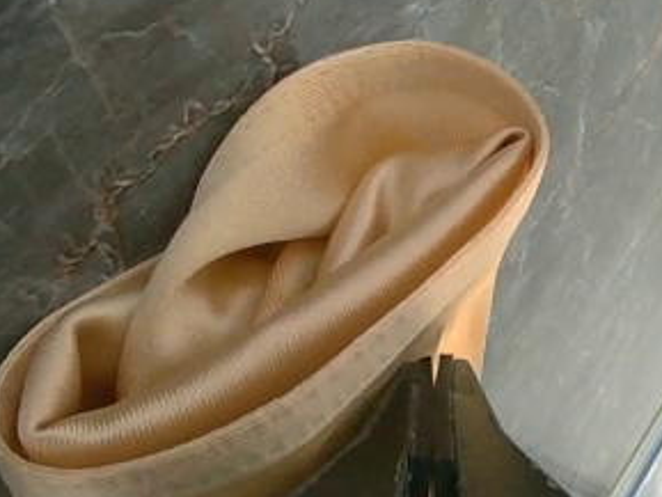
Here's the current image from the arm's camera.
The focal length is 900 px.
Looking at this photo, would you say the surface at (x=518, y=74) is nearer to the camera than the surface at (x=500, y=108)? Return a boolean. false
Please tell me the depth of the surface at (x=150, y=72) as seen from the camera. 10.9 centimetres
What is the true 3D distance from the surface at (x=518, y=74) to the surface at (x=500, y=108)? 6.2 centimetres
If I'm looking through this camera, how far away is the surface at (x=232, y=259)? 12.9 centimetres
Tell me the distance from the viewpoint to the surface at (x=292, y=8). 12.5 centimetres
